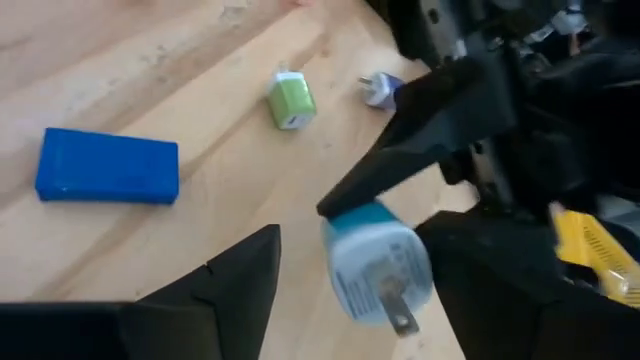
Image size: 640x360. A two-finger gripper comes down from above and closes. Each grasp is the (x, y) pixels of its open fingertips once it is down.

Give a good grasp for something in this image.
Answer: [[110, 222], [117, 130]]

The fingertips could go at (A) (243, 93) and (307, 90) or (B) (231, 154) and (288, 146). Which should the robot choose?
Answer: A

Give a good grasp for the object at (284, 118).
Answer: [[265, 129], [316, 121]]

